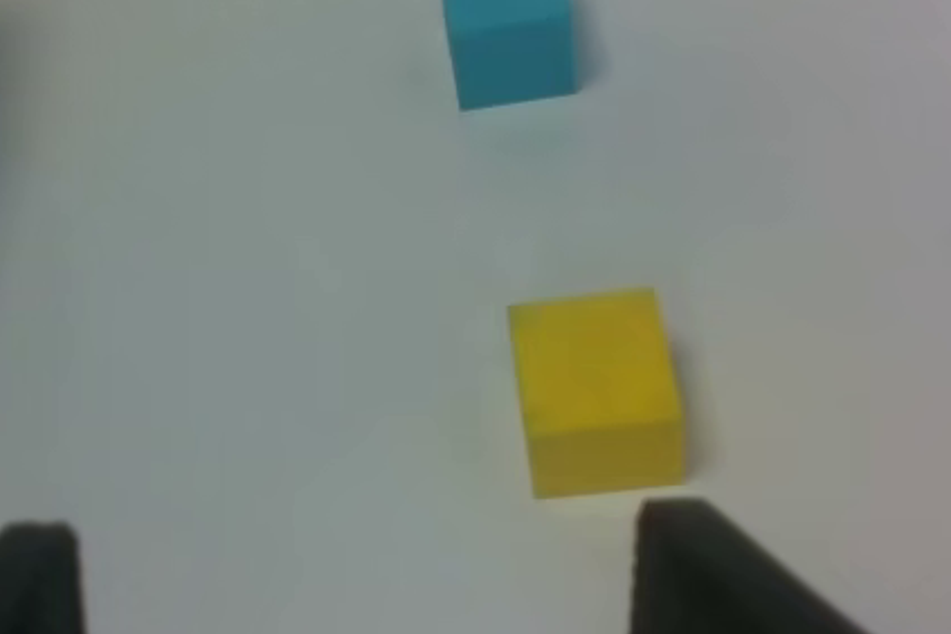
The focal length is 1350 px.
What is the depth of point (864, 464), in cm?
35.8
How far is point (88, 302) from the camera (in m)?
0.443
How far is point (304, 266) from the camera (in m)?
0.434
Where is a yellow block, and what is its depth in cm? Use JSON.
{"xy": [592, 356], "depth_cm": 36.0}
